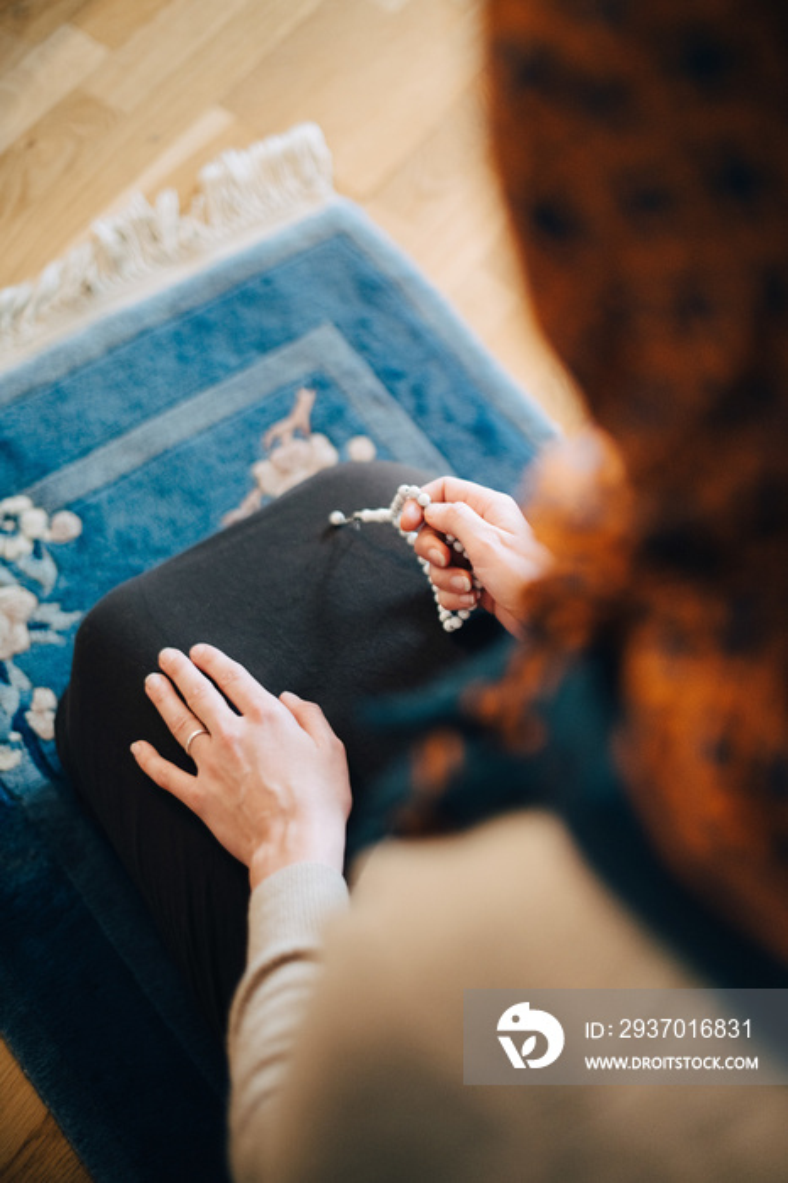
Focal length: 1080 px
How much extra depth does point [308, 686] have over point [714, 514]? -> 31.7 cm
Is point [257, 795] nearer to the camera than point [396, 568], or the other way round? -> point [257, 795]
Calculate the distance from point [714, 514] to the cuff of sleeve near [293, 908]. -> 35.6 cm
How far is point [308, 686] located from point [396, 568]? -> 11.9 cm
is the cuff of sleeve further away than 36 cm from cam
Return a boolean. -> true
